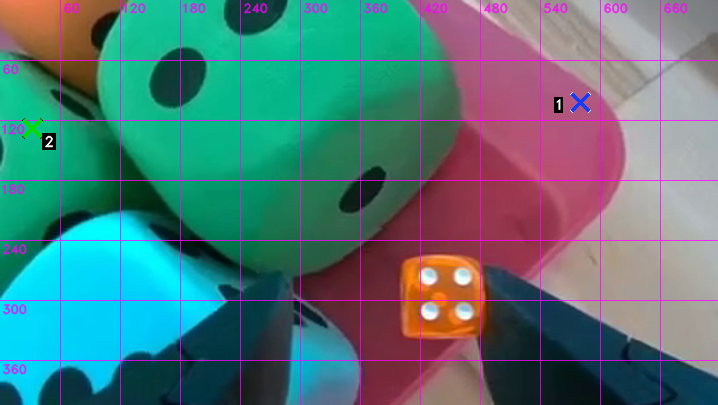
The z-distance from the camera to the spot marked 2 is 16.3 cm.
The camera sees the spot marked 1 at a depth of 19.2 cm.
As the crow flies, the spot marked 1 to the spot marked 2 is 17.2 cm.
